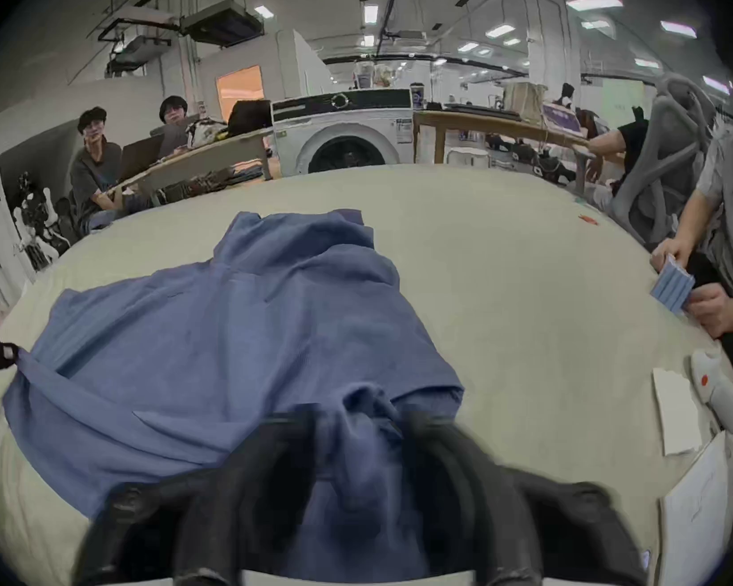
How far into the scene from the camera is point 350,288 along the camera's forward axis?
183 millimetres

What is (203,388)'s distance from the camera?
0.434 ft

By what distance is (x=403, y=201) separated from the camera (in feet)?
1.473

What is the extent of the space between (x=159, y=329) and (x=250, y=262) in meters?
0.112

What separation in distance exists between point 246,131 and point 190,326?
1.074 meters

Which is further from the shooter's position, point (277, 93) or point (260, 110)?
point (277, 93)

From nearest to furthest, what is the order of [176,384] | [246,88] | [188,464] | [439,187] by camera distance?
[188,464], [176,384], [439,187], [246,88]

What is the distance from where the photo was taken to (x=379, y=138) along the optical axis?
3.066ft

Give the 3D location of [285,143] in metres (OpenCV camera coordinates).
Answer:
(-0.338, -0.639, 0.924)

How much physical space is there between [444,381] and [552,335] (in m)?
0.136

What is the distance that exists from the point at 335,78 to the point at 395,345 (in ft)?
26.894

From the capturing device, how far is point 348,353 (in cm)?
13.9

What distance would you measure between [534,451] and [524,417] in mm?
24

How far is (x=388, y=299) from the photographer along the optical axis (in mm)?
179

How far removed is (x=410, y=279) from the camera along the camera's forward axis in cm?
25.2

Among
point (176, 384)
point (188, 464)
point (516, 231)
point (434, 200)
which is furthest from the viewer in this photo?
point (434, 200)

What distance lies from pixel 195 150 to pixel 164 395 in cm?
109.8

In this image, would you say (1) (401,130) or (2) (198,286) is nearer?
(2) (198,286)

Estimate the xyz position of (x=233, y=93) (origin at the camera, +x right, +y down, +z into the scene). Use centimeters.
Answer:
(-297.5, -459.7, 404.4)

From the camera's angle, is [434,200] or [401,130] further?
[401,130]

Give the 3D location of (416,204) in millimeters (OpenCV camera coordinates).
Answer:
(90, -158, 431)

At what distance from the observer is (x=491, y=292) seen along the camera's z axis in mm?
229

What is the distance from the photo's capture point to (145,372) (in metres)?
0.139
